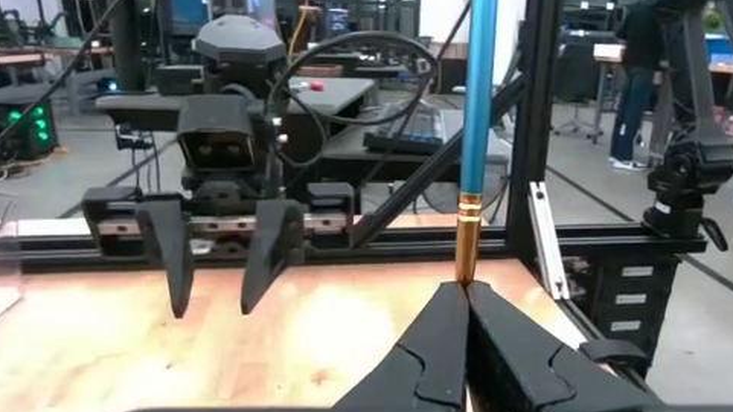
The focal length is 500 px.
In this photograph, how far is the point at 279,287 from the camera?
575mm

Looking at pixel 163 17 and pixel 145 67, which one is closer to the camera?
pixel 163 17

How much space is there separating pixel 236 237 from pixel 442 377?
0.329 meters

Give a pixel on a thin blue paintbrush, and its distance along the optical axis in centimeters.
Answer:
(477,70), 9.8 centimeters

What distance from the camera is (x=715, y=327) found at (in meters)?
1.907

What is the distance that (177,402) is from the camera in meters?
0.397

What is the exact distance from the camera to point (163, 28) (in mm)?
913

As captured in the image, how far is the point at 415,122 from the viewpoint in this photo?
40.58 inches

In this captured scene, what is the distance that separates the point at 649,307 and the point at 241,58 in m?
0.636

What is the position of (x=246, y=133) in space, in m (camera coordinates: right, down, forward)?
(-0.079, -0.048, 0.336)

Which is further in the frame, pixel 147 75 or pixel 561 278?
pixel 147 75

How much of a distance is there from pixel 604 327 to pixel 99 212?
0.641 m

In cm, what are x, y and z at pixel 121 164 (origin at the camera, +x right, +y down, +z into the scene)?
(-194.0, -33.2, 411.1)

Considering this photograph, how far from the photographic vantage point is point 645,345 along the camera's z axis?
2.267 feet

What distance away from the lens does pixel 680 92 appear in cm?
64.3

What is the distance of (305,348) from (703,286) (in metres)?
2.493

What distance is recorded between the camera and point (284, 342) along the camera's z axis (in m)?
0.472

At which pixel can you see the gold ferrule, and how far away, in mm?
(471,238), 105 mm

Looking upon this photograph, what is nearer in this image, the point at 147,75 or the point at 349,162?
the point at 349,162
